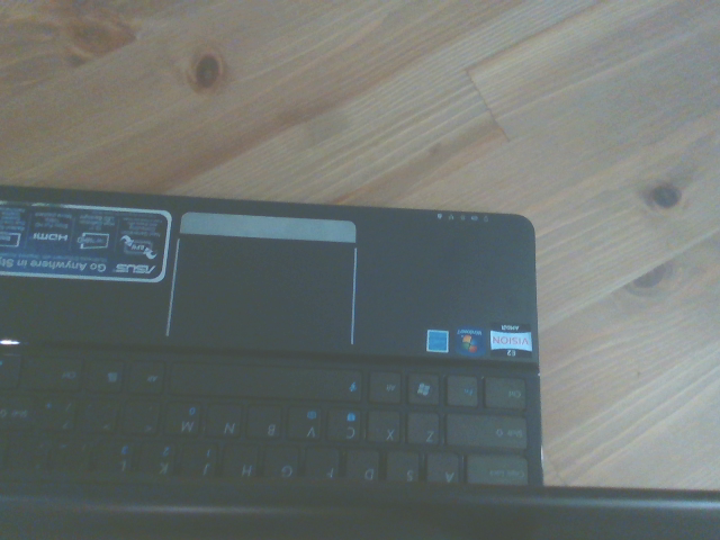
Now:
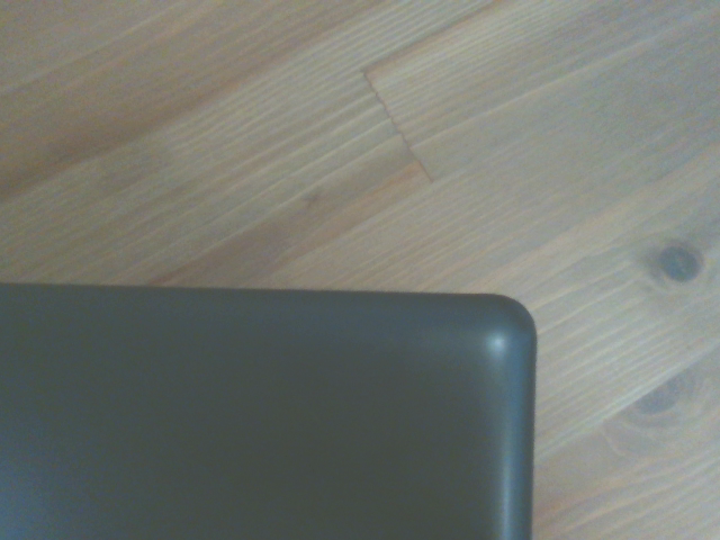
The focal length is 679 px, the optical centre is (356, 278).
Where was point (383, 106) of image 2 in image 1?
[478, 92]
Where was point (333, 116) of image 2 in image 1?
[447, 98]
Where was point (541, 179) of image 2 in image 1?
[579, 141]
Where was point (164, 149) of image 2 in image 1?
[343, 117]
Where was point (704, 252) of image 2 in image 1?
[682, 190]
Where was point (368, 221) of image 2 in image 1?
[468, 165]
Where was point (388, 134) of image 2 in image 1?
[481, 110]
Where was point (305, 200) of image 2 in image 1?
[429, 151]
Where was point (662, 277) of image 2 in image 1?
[654, 204]
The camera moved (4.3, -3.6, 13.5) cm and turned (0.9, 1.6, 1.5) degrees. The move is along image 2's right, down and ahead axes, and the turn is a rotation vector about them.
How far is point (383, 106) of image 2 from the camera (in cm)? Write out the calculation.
Same point in image 1: (478, 92)
Lens distortion: small
With the camera's turn undone = (478, 92) rotated by (-0.9, -1.6, -1.5) degrees = (453, 101)
Shift in x = 453 - 383 = 70 px
Pixels from centre = 453 - 356 = 97 px
Depth = (focal length * move right - pixels from centre * move ahead) / shift = (679 * 4.3 - 97 * 13.5) / 70 = (2919.7 - 1309.5) / 70 = 1610.2 / 70 = 23.0 cm
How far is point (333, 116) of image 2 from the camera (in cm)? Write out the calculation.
Same point in image 1: (447, 98)
Lens distortion: small
With the camera's turn undone = (447, 98) rotated by (-0.9, -1.6, -1.5) degrees = (423, 108)
Shift in x = 423 - 333 = 90 px
Pixels from centre = 423 - 356 = 67 px
Depth = (focal length * move right - pixels from centre * move ahead) / shift = (679 * 4.3 - 67 * 13.5) / 90 = (2919.7 - 904.5) / 90 = 2015.2 / 90 = 22.4 cm
